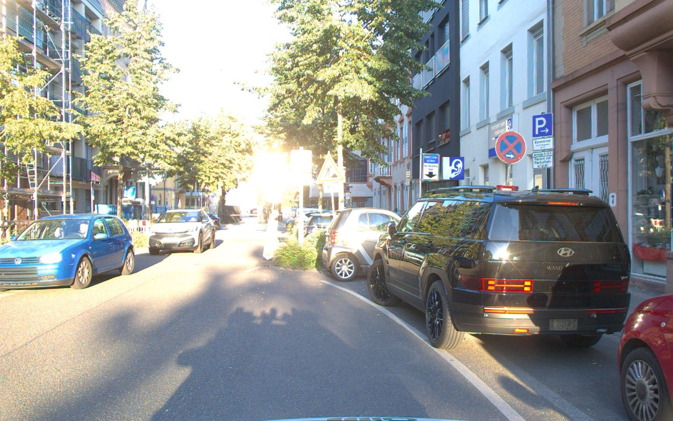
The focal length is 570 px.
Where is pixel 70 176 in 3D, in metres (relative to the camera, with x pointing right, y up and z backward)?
(-13.78, 1.48, -28.74)

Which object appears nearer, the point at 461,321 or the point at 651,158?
the point at 461,321

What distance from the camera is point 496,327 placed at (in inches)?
212

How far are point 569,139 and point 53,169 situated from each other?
1021 inches

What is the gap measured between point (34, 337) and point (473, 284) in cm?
515

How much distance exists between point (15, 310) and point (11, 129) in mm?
7570

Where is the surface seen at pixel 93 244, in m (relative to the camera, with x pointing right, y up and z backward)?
(-4.97, -0.71, -11.34)

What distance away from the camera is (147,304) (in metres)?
9.03

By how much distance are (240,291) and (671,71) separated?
813 cm

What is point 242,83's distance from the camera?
1787 cm

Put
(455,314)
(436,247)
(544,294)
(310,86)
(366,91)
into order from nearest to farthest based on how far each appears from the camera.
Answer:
1. (544,294)
2. (455,314)
3. (436,247)
4. (366,91)
5. (310,86)

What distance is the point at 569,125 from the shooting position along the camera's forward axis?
13993 millimetres

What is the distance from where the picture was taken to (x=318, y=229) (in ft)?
65.0

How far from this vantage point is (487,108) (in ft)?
67.1

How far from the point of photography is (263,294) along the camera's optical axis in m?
10.1

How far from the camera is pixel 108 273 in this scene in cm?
1195

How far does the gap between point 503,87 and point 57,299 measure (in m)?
14.3

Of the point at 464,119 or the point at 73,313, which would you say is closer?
the point at 73,313

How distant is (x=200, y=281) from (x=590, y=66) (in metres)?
9.68

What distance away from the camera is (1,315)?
837 cm

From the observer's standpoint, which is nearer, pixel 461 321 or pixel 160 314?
pixel 461 321

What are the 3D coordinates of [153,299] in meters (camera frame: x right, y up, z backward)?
(-3.21, -1.50, -9.65)

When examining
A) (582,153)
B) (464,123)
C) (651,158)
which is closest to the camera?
(651,158)
